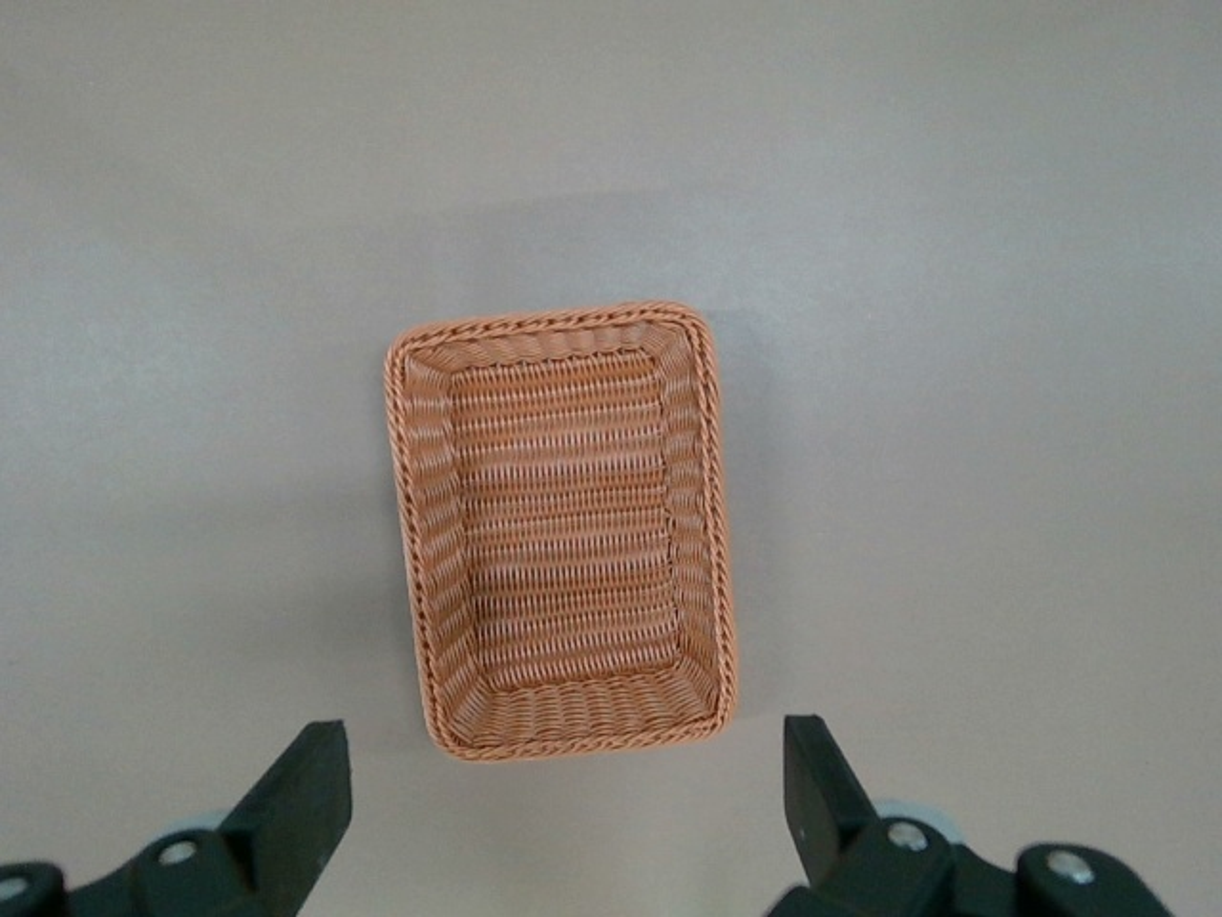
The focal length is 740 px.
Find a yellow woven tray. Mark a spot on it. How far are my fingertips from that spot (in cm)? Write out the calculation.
Where the fingertips would meet: pixel (566, 730), depth ≈ 16.4 cm
Yellow woven tray: pixel (558, 440), depth ≈ 60.4 cm
Forward = object depth − fingertip depth = 60.4 − 16.4 = 44.0 cm
Right of the fingertips ≈ -3.6 cm
Down from the fingertips ≈ -7.7 cm
Straight-line distance = √(forward² + right² + down²) = √(44.0² + (-3.6)² + (-7.7)²) = 44.8 cm
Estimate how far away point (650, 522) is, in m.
0.61
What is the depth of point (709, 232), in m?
0.59
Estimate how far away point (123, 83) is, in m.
0.57
